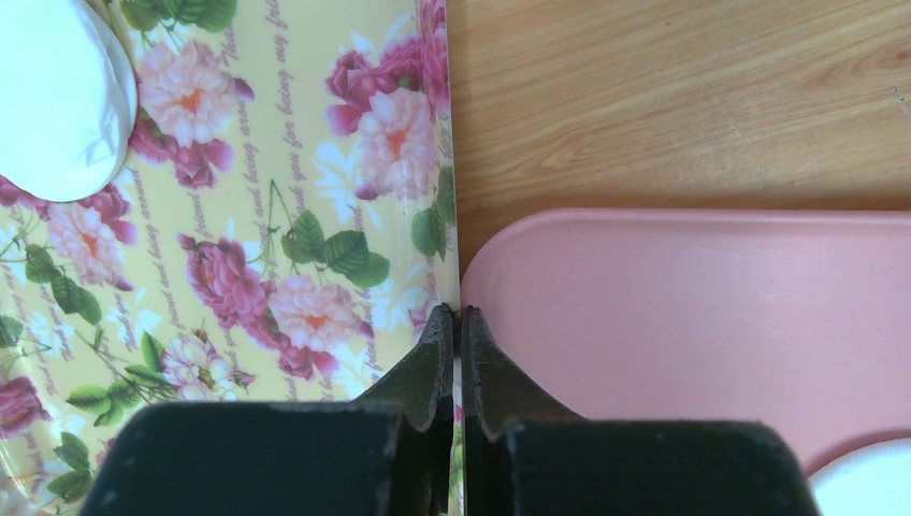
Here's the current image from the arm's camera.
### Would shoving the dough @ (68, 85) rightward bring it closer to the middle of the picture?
Yes

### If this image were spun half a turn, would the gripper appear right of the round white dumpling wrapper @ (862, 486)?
Yes

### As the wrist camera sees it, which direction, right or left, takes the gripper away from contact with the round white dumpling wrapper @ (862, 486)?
Left

